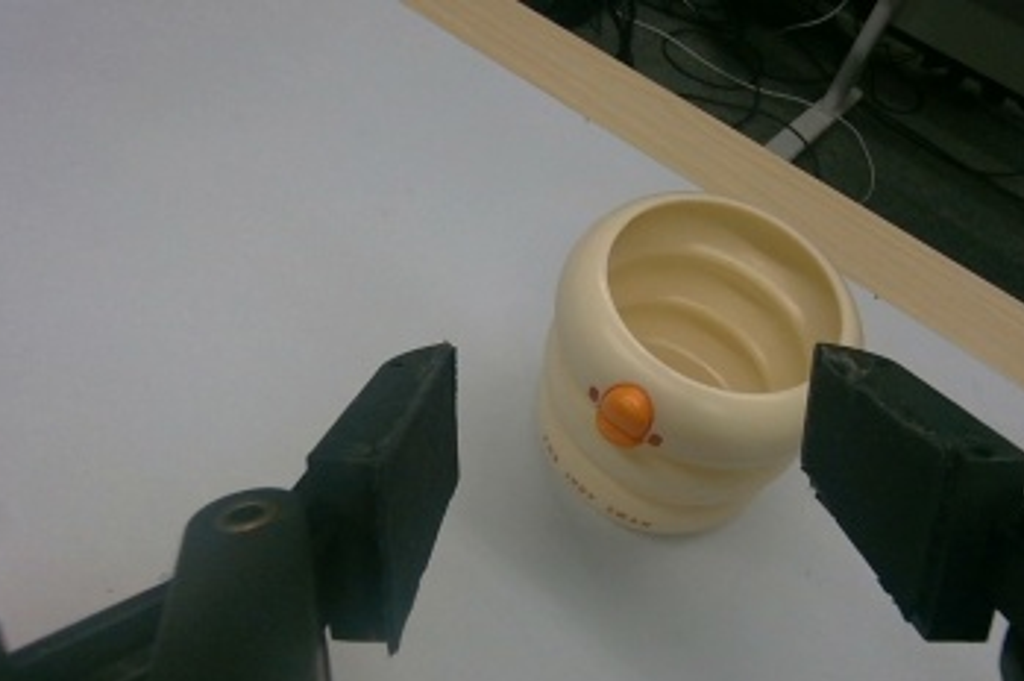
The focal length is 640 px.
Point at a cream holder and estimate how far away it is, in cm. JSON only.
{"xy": [702, 297], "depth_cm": 25.0}
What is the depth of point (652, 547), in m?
0.254
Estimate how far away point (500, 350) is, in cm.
29.4
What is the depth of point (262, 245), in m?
0.305
